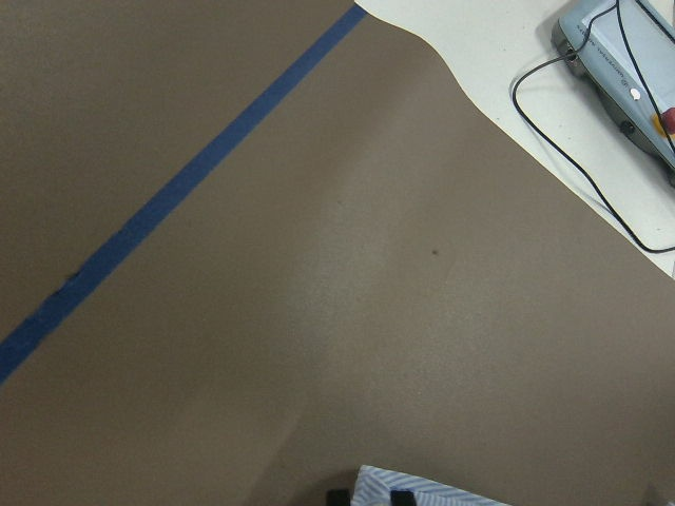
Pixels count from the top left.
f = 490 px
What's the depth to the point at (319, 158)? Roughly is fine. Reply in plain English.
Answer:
The depth of the point at (319, 158) is 26 centimeters.
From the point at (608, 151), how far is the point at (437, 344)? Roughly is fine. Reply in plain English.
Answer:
The 3D distance between the point at (608, 151) and the point at (437, 344) comes to 44 centimeters.
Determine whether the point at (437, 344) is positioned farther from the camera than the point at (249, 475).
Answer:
Yes.
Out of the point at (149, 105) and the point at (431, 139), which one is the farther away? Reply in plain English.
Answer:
Of the point at (149, 105) and the point at (431, 139), the more distant from the viewpoint is the point at (431, 139).
